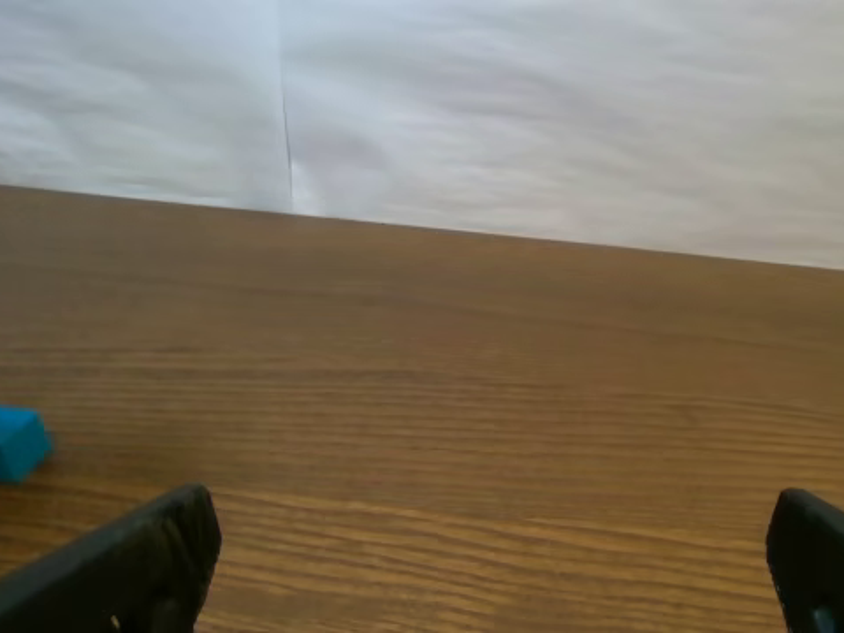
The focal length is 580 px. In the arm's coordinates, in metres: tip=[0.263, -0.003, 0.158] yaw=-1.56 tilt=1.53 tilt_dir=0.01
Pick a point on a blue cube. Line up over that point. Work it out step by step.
Blue cube: at (2, 442)
Going straight down, the gripper lands: below the picture
Error right in the picture ≈ -0.241 m
Error up in the picture ≈ 0.145 m
Picture right, in the arm's axes = (cos(yaw), sin(yaw)) = (cos(-1.56), sin(-1.56)) = (0.011, -1.000)
Picture up, in the arm's axes = (-sin(yaw), cos(yaw)) = (1.000, 0.011)
Move = error right × picture right + error up × picture up = -0.241 × (0.011, -1.000) + 0.145 × (1.000, 0.011) = (0.142, 0.243) m
New position = tip + move = (0.263, -0.003) + (0.142, 0.243) = (0.405, 0.240) m
Length of the move = √(0.142² + 0.243²) = 0.281 m
Lined up before the move (within 0.02 m)? 0.281 ≥ 0.02, so no
